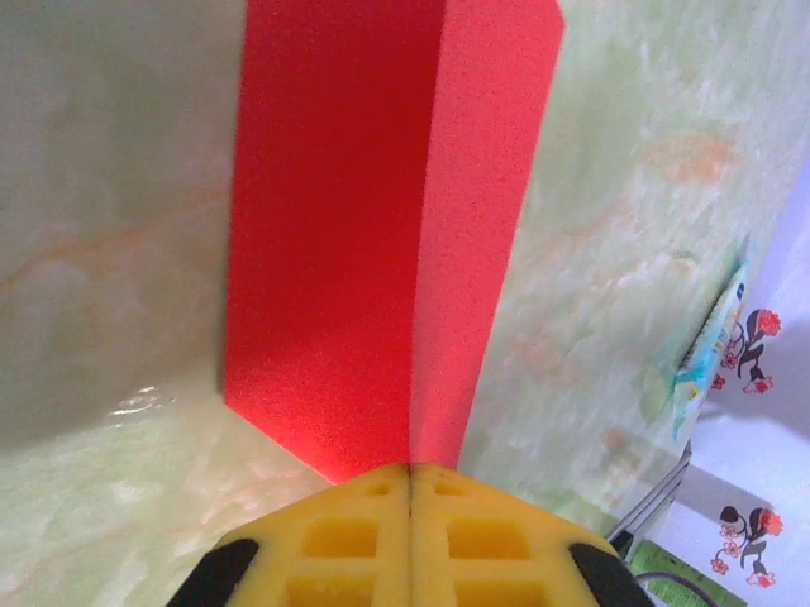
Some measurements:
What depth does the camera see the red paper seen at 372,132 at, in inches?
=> The red paper seen at 372,132 has a depth from the camera of 3 in.
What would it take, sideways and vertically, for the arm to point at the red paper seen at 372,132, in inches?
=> Centering the claw on the red paper seen at 372,132 means moving it 0 in left and 2 in up.
